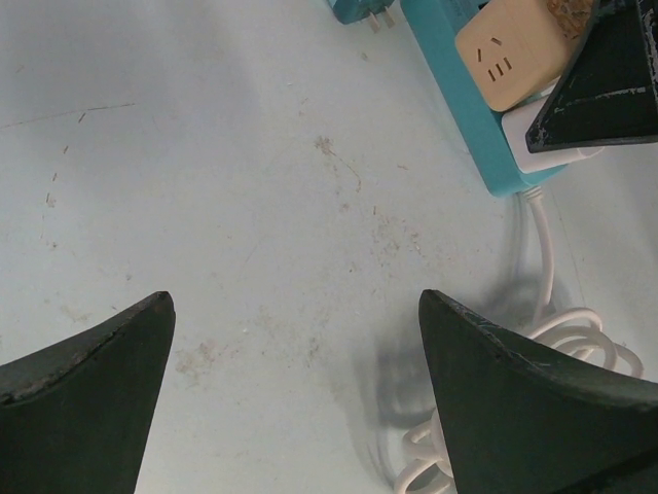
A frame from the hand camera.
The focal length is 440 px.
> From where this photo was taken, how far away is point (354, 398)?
26.5 centimetres.
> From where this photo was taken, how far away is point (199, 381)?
23.3 centimetres.
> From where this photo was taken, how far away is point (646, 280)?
37.0 centimetres.
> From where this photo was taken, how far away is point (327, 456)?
25.4 centimetres.
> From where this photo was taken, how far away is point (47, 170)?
21.7 centimetres.
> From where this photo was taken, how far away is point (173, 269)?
23.5 centimetres.
